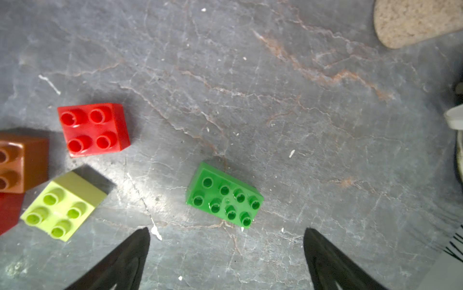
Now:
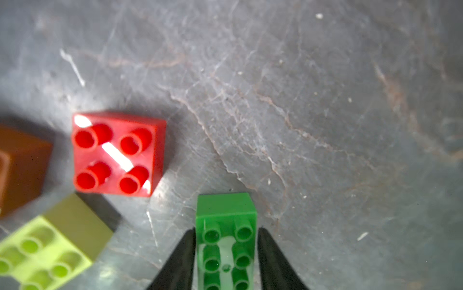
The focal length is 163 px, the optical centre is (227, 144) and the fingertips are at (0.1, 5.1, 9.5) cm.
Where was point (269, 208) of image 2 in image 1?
[215, 149]
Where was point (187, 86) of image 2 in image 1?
[129, 77]
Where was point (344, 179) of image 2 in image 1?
[262, 114]
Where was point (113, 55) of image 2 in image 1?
[75, 69]
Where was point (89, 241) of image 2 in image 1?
[89, 196]
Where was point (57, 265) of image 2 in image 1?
[71, 209]
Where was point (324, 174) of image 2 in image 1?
[245, 114]
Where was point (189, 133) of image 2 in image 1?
[140, 108]
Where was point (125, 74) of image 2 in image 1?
[86, 79]
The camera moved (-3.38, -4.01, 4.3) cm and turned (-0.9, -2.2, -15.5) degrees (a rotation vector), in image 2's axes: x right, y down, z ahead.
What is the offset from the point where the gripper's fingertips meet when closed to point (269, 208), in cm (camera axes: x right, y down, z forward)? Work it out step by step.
Same point in image 1: (215, 149)
Lens distortion: small
Without the rotation = (215, 149) rotated by (0.9, 2.2, 15.5) degrees = (221, 144)
Disparity in y = 144 - 208 = -64 px
Pixels from centre = 144 - 144 = 0 px
Depth = (focal length * move down - pixels from centre * move ahead) / disparity = (163 * (-4.01) - 0 * 4.3) / (-64) = (-653.63 - 0) / (-64) = -653.63 / (-64) = 10.2 cm
Right of the camera: about 2.7 cm
Down from the camera: about 3.7 cm
From the fingertips = (right, down, depth) - fingertips = (2.7, 3.7, 10.2) - (0.1, 5.1, 9.5) = (2.6, -1.4, 0.7) cm
Would closing now pinch that exact spot? maybe
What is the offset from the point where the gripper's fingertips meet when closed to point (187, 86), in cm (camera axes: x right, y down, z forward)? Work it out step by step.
Same point in image 1: (129, 77)
Lens distortion: small
Without the rotation = (129, 77) rotated by (0.9, 2.2, 15.5) degrees = (158, 53)
Disparity in y = 53 - 86 = -33 px
Pixels from centre = 53 - 144 = -91 px
Depth = (focal length * move down - pixels from centre * move ahead) / disparity = (163 * (-4.01) - (-91) * 4.3) / (-33) = (-653.63 - (-391.3)) / (-33) = -262.33 / (-33) = 7.9 cm
Right of the camera = (x - centre x) * depth / focal length = (187 - 227) * 7.9 / 163 = -1.9 cm
Down from the camera = (y - centre y) * depth / focal length = (86 - 144) * 7.9 / 163 = -2.8 cm
From the fingertips = (right, down, depth) - fingertips = (-1.9, -2.8, 7.9) - (0.1, 5.1, 9.5) = (-2.0, -7.9, -1.6) cm
Would closing now pinch that exact spot? no
